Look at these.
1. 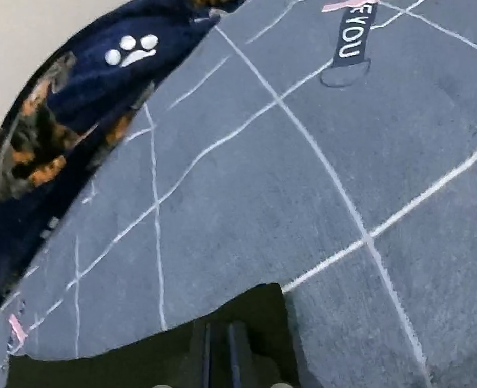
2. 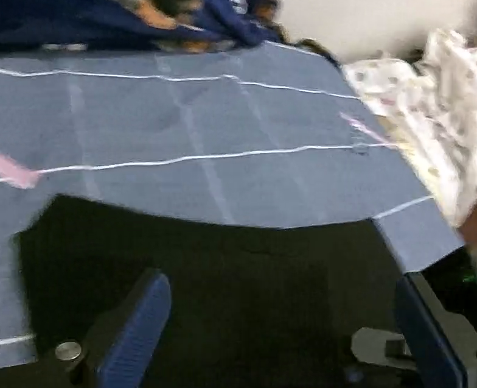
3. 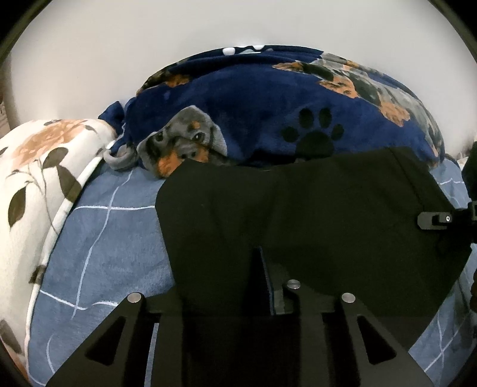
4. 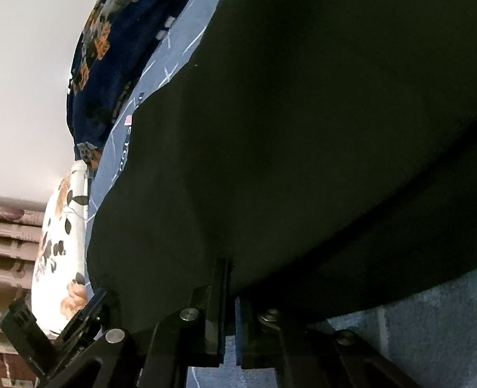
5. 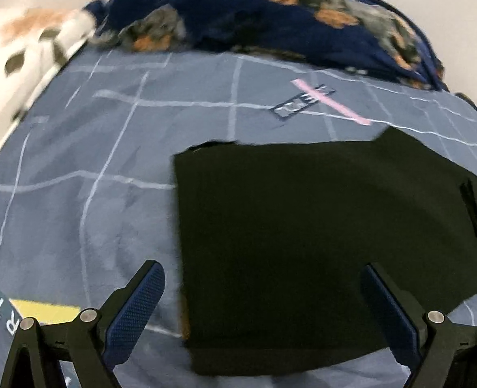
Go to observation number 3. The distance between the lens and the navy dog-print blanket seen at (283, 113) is 0.183 meters.
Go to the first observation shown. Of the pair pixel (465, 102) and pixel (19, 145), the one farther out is pixel (19, 145).
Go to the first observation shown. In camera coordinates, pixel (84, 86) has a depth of 0.353 meters.
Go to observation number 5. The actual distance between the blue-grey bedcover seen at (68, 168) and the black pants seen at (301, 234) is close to 0.222 meters.
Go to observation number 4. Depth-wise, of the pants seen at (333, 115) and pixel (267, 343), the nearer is pixel (267, 343).
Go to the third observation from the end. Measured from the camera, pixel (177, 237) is 0.121 meters away.
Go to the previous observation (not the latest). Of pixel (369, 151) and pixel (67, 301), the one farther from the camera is pixel (67, 301).
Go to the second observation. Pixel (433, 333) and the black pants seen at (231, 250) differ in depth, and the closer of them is pixel (433, 333).
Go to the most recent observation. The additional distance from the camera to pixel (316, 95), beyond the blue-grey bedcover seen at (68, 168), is 0.131 meters.
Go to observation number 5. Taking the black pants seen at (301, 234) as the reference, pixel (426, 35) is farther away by 0.274 meters.
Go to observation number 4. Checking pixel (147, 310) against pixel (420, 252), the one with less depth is pixel (420, 252).
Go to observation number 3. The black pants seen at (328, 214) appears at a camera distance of 0.145 meters.
